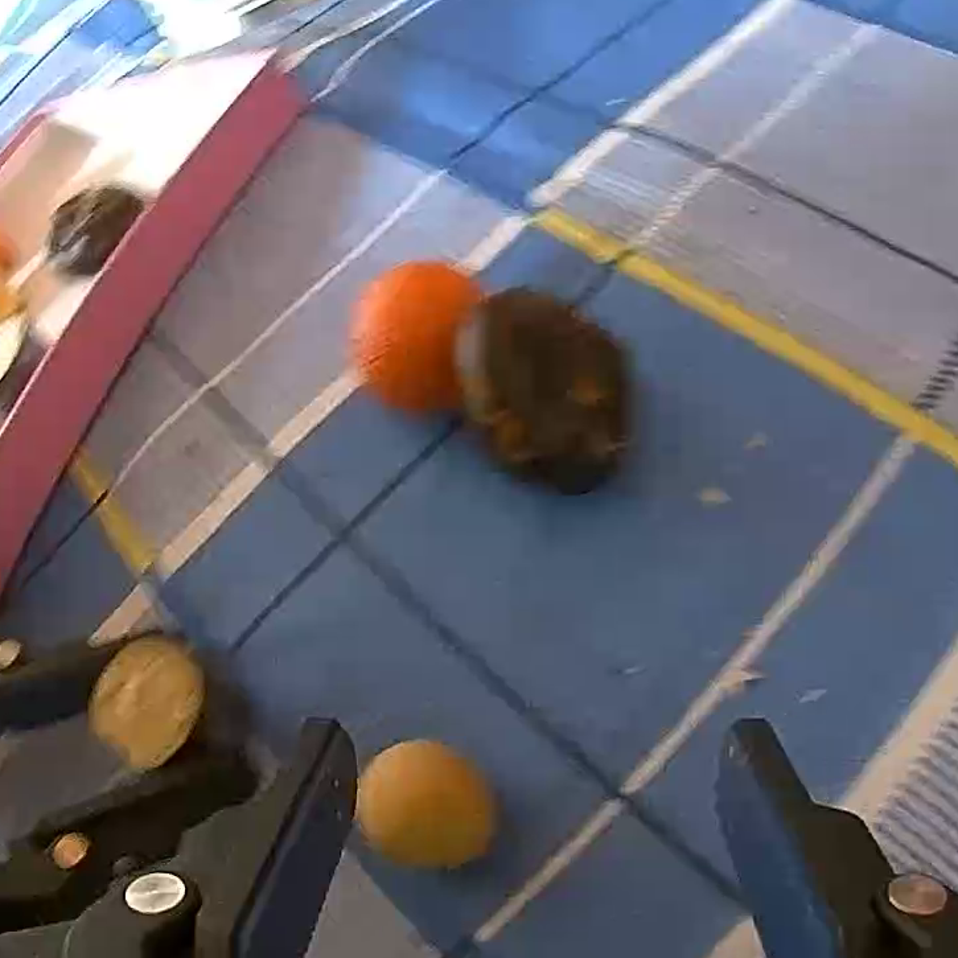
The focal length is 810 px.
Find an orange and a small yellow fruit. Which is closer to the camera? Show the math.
Orange: pixel (407, 319), depth: about 18.8 cm
Small yellow fruit: pixel (430, 808), depth: about 14.9 cm
Depths: 14.9 < 18.8
Closer to the camera: small yellow fruit
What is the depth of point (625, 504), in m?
0.189
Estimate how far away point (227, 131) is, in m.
0.262
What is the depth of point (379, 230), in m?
0.252
